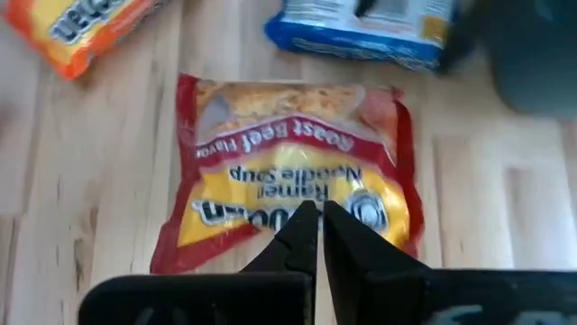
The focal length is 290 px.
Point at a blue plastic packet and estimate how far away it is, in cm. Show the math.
Position in the image: (398, 35)
Endpoints: (267, 35), (445, 35)
Size in pixels = 445 − 267 = 178 px
Physical size ≈ 11.4 cm
Distance from the camera = focal length × physical size / size in pixels = 290 × 11.4 / 178 = 18.6 cm
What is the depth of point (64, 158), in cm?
19.1
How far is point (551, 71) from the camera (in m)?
0.162
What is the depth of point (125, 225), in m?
0.185
